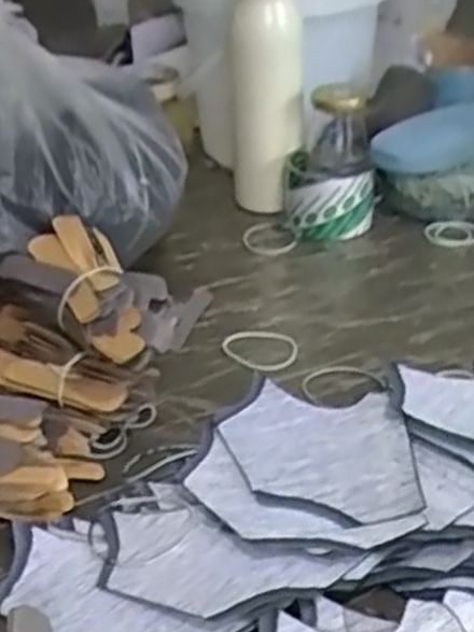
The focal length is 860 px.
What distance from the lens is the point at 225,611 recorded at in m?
0.418

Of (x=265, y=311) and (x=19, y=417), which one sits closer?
(x=19, y=417)

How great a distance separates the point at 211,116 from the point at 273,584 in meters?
0.579

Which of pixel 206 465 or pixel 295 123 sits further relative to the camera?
pixel 295 123

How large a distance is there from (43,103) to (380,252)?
308 millimetres

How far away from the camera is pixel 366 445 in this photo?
0.485m

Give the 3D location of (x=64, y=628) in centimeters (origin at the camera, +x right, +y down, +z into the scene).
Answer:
(-8.7, 15.8, 42.7)

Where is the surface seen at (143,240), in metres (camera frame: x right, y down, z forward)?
(-0.074, -0.060, 0.699)

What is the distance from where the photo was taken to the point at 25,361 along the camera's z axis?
56.5 cm

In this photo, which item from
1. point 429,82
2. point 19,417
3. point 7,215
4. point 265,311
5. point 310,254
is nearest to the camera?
point 19,417

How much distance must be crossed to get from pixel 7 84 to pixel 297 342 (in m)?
0.281

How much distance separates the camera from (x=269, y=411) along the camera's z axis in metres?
0.518

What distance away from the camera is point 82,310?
548 millimetres

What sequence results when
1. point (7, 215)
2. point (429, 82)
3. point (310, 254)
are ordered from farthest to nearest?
1. point (429, 82)
2. point (310, 254)
3. point (7, 215)

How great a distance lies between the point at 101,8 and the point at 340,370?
1.057 metres

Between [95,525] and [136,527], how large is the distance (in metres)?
0.024

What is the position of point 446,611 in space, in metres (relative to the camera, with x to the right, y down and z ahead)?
(0.101, 0.143, 0.406)

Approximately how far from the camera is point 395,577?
0.442 metres

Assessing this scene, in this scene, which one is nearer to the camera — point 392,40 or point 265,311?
point 265,311

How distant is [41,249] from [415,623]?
34.4 centimetres

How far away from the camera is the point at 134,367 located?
536 mm

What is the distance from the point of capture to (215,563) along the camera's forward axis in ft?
1.454

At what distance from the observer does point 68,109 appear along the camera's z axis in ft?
2.131
